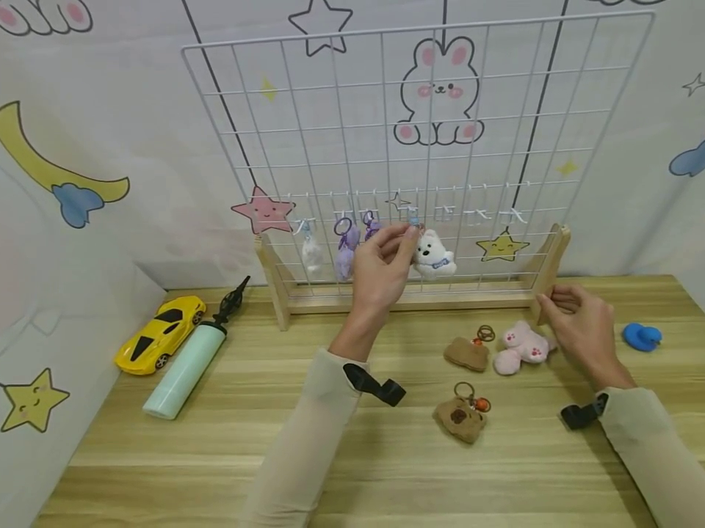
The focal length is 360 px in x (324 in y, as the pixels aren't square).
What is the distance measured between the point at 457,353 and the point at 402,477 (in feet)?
0.68

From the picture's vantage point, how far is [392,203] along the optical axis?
52.1cm

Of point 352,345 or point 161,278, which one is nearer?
point 352,345

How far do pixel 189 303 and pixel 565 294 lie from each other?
25.60 inches

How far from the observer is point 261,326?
66.5 cm

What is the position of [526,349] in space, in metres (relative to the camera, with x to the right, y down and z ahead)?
(0.264, 0.144, 0.531)

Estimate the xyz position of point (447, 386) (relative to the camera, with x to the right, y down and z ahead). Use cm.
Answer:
(14.6, 20.8, 54.6)

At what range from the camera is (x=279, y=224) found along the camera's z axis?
2.040ft

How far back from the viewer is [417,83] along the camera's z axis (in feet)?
1.43

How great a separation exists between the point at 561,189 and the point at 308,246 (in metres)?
0.39

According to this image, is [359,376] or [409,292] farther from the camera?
[409,292]

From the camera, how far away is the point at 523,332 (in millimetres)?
553

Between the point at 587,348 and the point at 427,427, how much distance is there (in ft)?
0.82

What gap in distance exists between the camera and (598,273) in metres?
0.67

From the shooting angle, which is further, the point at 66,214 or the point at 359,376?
the point at 66,214

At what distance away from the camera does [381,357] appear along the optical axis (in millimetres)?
590

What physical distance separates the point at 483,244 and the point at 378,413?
0.35 metres

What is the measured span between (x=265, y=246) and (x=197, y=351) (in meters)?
0.22

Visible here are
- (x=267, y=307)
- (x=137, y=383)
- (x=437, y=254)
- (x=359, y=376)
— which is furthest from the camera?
(x=267, y=307)

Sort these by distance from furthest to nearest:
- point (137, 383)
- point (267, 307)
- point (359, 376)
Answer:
point (267, 307)
point (137, 383)
point (359, 376)

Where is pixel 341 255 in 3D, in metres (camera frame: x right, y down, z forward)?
(-0.015, -0.013, 0.504)

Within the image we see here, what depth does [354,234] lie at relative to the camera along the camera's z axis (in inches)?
20.16

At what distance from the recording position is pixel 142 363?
1.939 feet
